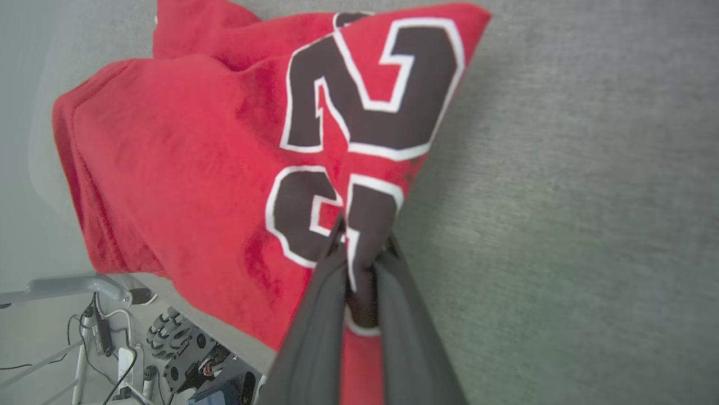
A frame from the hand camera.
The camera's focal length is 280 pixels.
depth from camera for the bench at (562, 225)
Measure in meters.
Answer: It's about 0.095m away.
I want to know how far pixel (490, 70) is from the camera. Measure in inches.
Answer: It's about 4.2in away.
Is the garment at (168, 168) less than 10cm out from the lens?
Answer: Nope
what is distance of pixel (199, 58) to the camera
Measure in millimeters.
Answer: Maybe 138mm.
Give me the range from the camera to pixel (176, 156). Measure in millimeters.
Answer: Depth: 139mm.
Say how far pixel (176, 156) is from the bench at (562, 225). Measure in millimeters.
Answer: Just about 174mm.
